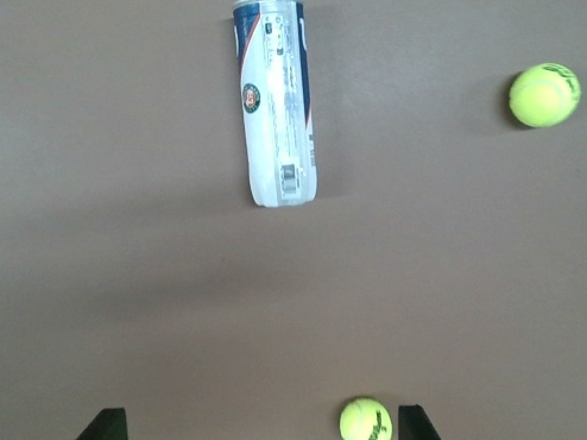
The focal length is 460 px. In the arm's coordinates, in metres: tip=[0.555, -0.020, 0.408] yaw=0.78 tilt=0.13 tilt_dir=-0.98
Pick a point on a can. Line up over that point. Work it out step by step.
Can: pixel (271, 42)
Spot straight below the gripper: (289, 213)
Error right in the picture: about -0.014 m
Error up in the picture: about 0.184 m
Picture right, in the arm's axes = (cos(yaw), sin(yaw)) = (cos(0.78), sin(0.78)) = (0.711, 0.703)
Picture up, in the arm's axes = (-sin(yaw), cos(yaw)) = (-0.703, 0.711)
Move = error right * picture right + error up * picture up = -0.014 * (0.711, 0.703) + 0.184 * (-0.703, 0.711) = (-0.139, 0.121) m
New position = tip + move = (0.555, -0.020) + (-0.139, 0.121) = (0.416, 0.101) m
Distance to move = sqrt((-0.139)^2 + 0.121^2) = 0.184 m
Lined up already (within 0.02 m)? 0.184 >= 0.02, so no
